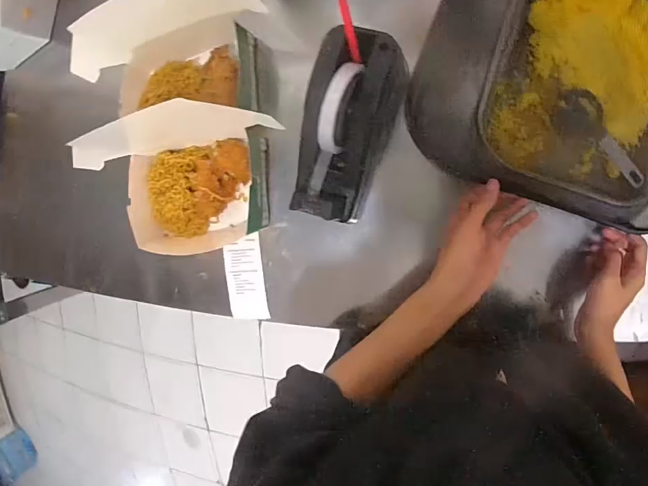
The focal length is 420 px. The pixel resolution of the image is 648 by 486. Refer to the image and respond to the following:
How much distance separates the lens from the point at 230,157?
1.649ft

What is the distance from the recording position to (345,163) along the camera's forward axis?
0.411 m

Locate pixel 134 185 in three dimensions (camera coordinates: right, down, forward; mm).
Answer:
(-253, -70, 507)

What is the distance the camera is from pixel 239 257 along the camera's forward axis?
1.776ft

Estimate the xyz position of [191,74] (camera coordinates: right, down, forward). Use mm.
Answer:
(-184, -205, 493)

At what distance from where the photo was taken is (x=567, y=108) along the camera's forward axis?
0.398m

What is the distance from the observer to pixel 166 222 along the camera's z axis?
53.8cm

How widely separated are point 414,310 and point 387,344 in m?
0.039

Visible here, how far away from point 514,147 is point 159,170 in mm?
435

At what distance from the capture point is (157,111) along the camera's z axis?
1.408 ft

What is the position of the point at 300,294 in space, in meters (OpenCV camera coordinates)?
(-0.032, 0.066, 0.556)

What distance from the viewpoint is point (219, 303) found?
55.7 cm

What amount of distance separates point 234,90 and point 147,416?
6.171 ft

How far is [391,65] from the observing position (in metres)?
0.388

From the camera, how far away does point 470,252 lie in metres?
0.360
